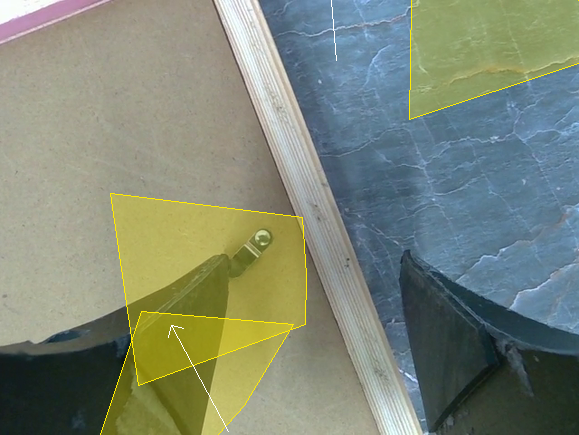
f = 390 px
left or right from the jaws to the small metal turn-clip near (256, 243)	left
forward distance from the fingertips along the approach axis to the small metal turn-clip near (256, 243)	0.011m
